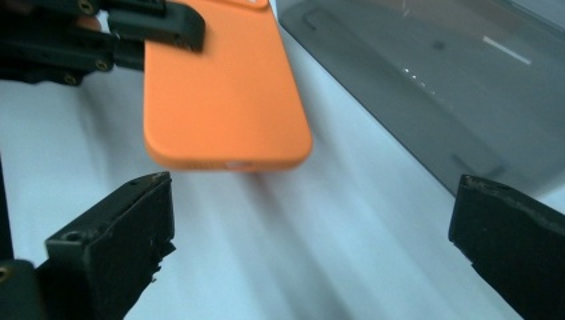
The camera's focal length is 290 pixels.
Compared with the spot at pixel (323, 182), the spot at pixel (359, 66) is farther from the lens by 4 cm.
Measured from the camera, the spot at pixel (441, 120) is 19 cm away.
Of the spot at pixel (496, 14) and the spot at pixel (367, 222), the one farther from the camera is the spot at pixel (496, 14).
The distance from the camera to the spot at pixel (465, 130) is 18 cm.
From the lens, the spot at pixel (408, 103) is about 19 cm away.
